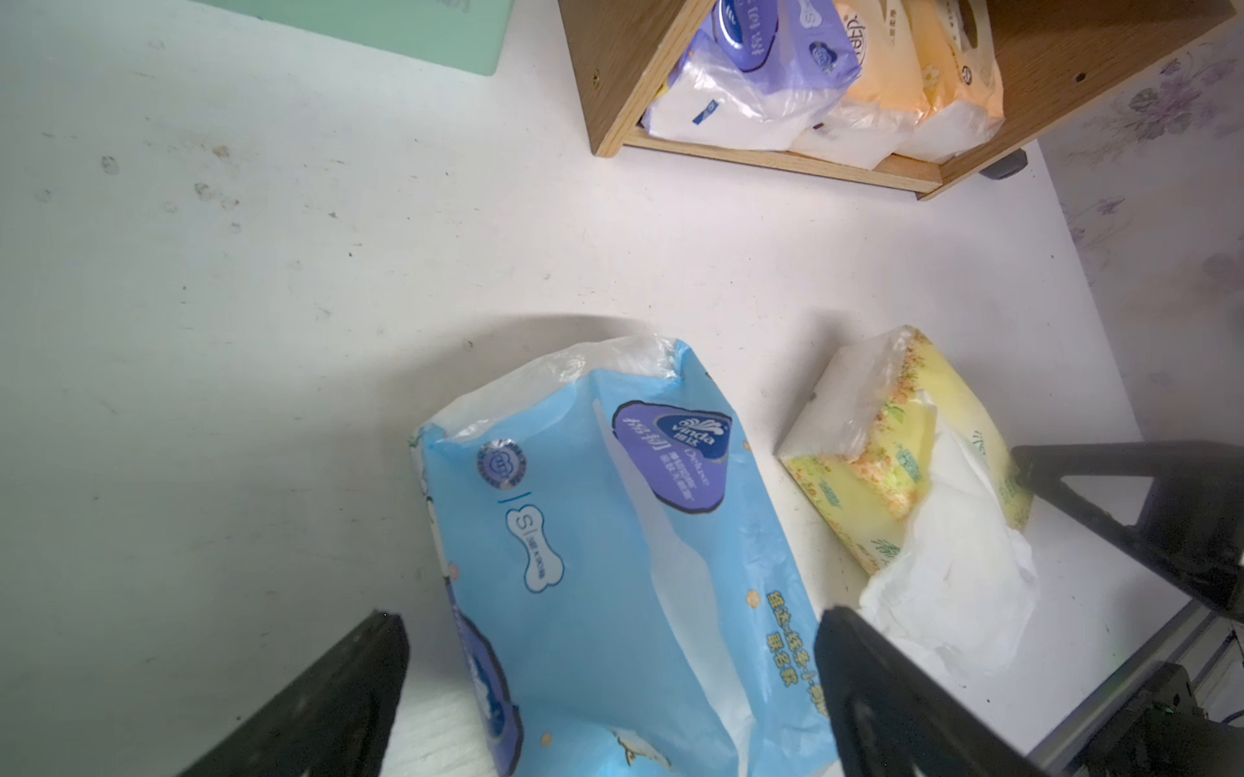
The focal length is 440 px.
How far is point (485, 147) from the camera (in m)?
0.192
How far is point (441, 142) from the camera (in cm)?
18.4
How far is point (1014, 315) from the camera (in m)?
0.411
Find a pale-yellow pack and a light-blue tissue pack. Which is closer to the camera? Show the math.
Pale-yellow pack: at (857, 446), depth ≈ 19.7 cm
Light-blue tissue pack: at (632, 610), depth ≈ 12.0 cm
Comparison: 12.0 < 19.7
Closer: light-blue tissue pack
